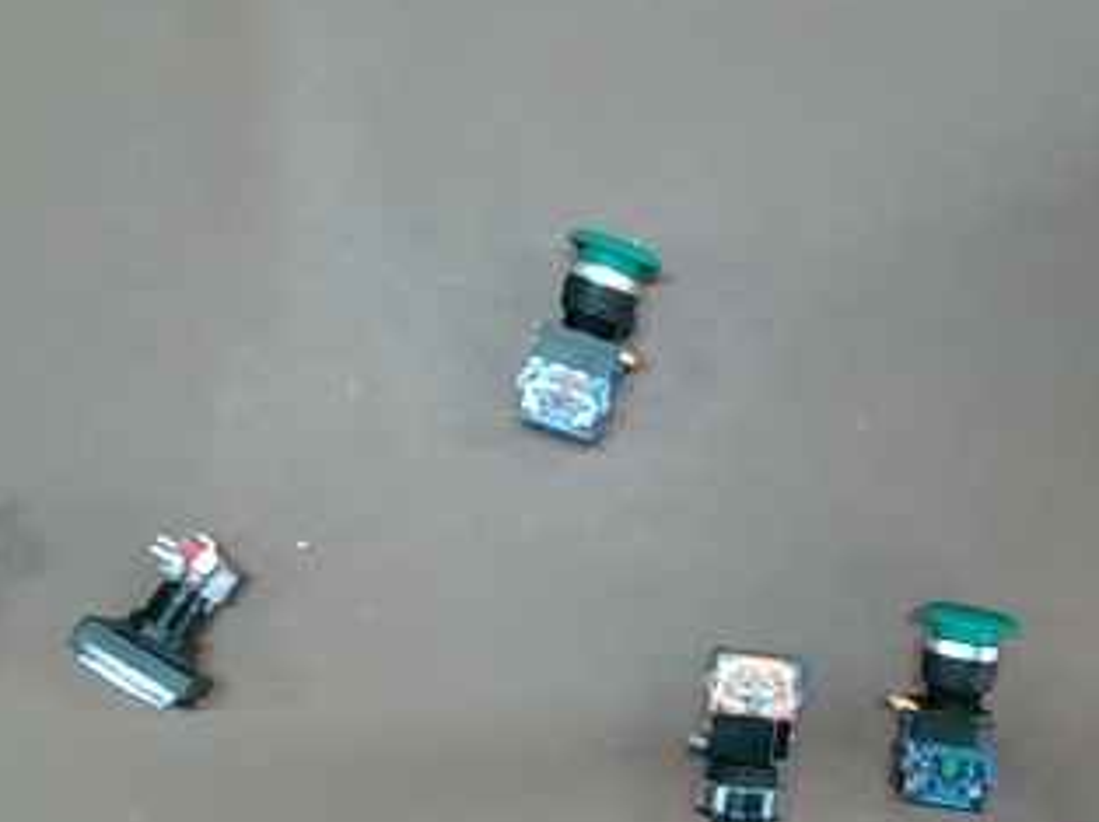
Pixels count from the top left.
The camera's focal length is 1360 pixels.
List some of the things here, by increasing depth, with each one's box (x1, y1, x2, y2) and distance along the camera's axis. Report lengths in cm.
1. small robot figure: [70, 532, 242, 710], 52.0 cm
2. small robot figure: [514, 231, 662, 441], 52.0 cm
3. small robot figure: [886, 602, 1015, 812], 52.2 cm

